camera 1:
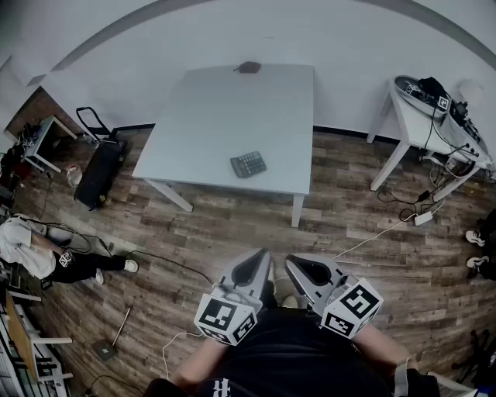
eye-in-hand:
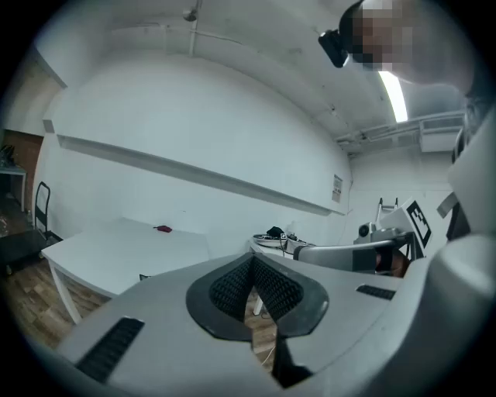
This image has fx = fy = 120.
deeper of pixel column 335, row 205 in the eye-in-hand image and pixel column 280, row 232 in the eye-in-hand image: Pixel column 335, row 205 in the eye-in-hand image.
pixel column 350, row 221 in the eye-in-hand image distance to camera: 1.99 m.
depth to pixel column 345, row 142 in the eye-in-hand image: 1.67 m.
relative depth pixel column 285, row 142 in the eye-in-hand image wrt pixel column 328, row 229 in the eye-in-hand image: -0.59 m.
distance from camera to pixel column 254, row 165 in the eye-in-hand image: 1.15 m.
